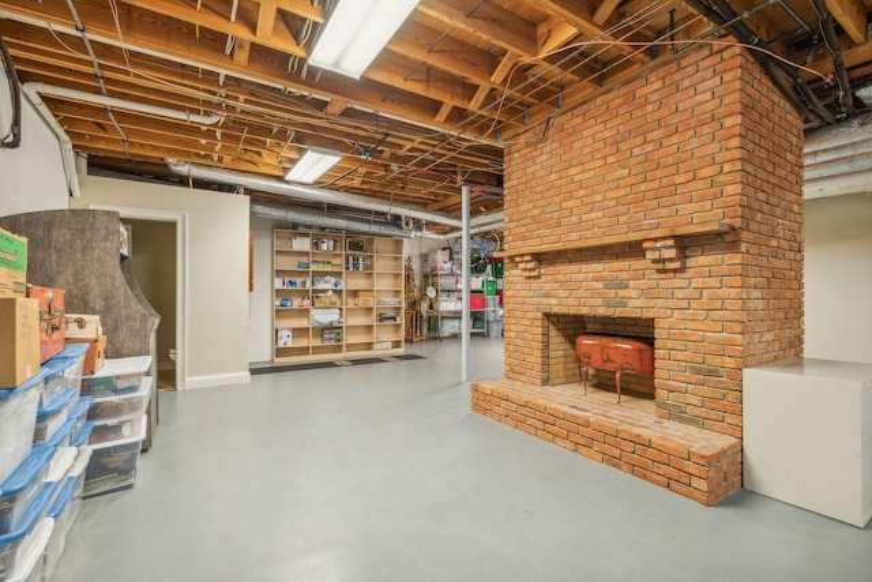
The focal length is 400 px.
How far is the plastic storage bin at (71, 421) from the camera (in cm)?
195.7
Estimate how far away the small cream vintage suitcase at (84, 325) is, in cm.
247.1
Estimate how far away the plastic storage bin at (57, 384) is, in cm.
170.9
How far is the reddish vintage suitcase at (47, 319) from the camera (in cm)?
189.9
